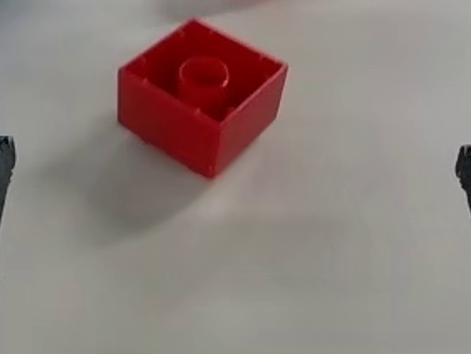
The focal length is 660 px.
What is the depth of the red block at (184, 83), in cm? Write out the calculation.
Physical size ≈ 3.8 cm
Opposite edges: (139, 56), (262, 131)
Size in pixels = √((262 - 139)² + (131 - 56)²) = 144 px
Distance = focal length × physical size / size in pixels = 660 × 3.8 / 144 = 17.4 cm
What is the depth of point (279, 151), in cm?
18.2
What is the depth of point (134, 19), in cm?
22.5
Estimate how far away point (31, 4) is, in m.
0.23
